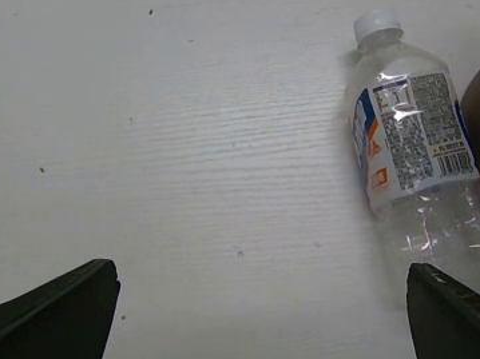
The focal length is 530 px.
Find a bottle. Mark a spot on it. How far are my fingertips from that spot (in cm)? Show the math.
Where the fingertips would meet: at (258, 275), depth ≈ 14.9 cm
Bottle: at (431, 210), depth ≈ 31.6 cm
Ahead = object depth - fingertip depth = 31.6 - 14.9 = 16.7 cm
Right of the fingertips ≈ 9.8 cm
Down from the fingertips ≈ -2.0 cm
Total distance = √(ahead² + right² + down²) = √(16.7² + 9.8² + (-2.0)²) = 19.5 cm
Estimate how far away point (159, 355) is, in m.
0.36
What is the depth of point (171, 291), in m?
0.36
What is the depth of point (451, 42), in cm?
39.4
